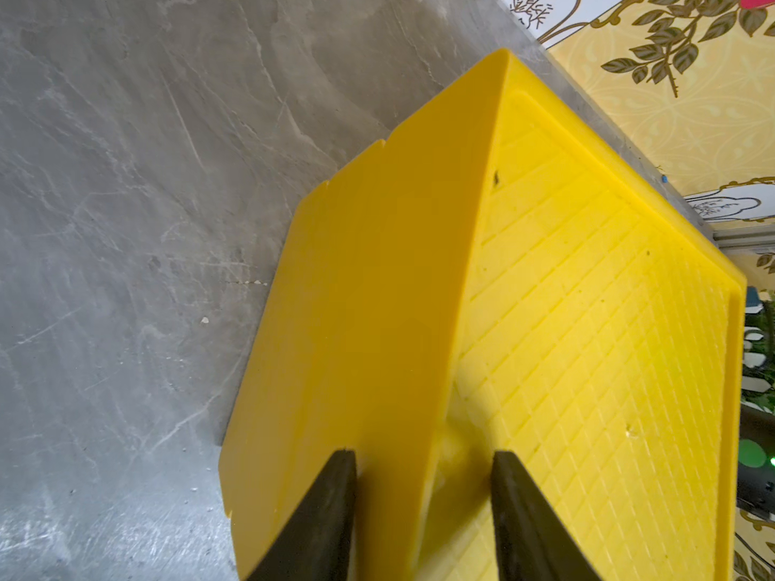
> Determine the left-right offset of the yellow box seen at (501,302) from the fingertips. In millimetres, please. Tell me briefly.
Something like 24 mm to the right.
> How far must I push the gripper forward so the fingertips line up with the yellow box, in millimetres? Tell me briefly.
25 mm forward.
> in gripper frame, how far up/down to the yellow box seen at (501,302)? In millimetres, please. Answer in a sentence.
Move the gripper 34 mm up.
